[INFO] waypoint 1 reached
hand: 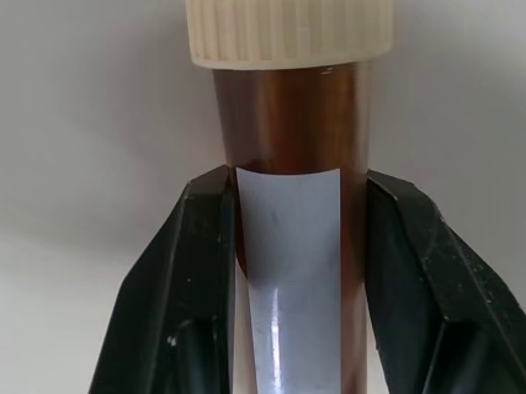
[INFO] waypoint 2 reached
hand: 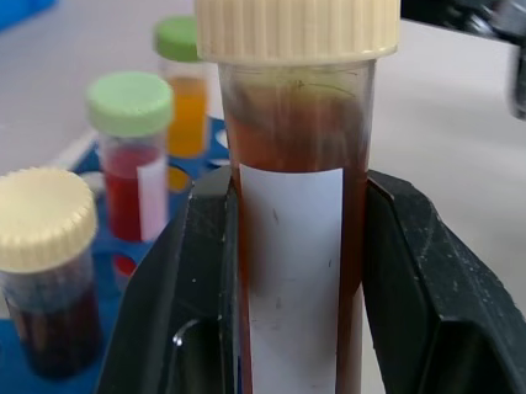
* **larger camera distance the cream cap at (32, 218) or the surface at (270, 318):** cream cap at (32, 218)
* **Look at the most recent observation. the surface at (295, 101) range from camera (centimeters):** 7
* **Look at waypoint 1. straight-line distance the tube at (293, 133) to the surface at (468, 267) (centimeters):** 3
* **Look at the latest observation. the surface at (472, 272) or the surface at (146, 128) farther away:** surface at (146, 128)
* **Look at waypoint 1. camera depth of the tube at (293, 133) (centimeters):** 8
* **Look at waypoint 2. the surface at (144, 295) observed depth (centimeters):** 6
